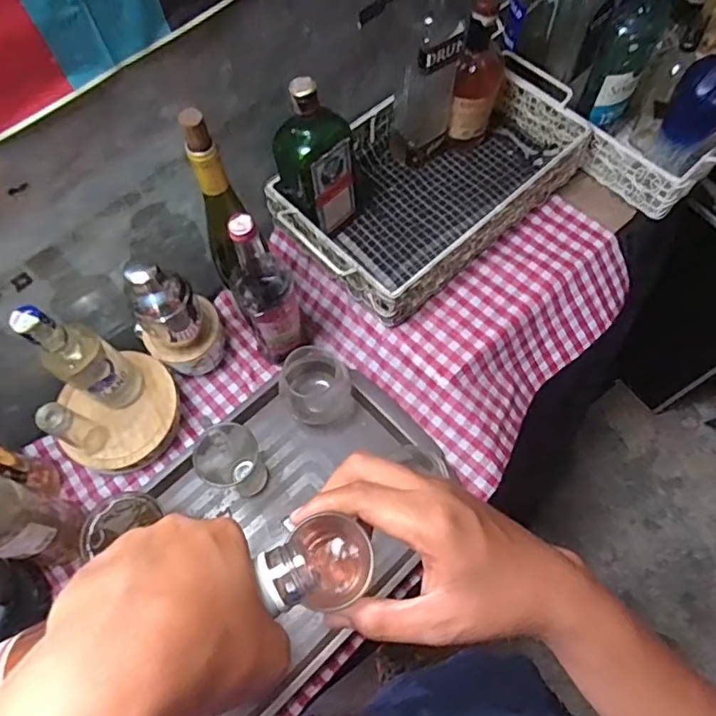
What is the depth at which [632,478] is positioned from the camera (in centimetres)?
137.1

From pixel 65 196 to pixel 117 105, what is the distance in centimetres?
10.5

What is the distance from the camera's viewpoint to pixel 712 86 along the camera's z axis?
0.662m

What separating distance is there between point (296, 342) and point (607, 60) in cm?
55.7

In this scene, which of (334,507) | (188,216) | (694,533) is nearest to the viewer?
(334,507)

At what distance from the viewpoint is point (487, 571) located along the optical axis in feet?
0.920

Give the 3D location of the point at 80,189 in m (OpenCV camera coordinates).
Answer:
(-0.282, -0.171, 0.565)

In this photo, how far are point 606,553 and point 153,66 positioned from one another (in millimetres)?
1325

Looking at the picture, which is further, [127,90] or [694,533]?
[694,533]

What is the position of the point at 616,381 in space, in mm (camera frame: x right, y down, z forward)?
(671, 62, 1442)

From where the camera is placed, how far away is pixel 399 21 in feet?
2.396

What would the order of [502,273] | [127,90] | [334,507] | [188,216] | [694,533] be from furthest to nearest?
[694,533], [502,273], [188,216], [127,90], [334,507]

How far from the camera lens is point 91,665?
0.620 ft

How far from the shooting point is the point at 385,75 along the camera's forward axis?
0.779 meters

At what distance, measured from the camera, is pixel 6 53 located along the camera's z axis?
0.437 metres

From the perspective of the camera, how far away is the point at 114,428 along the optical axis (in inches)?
27.60

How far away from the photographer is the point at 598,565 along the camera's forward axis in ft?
4.284

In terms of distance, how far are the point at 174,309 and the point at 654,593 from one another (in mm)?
1247

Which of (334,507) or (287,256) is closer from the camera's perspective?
(334,507)

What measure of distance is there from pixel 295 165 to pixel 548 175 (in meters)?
0.346

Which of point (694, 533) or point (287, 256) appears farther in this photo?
point (694, 533)

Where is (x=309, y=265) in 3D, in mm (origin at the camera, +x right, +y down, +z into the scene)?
(-70, -134, 800)

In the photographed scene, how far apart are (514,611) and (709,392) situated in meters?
1.385
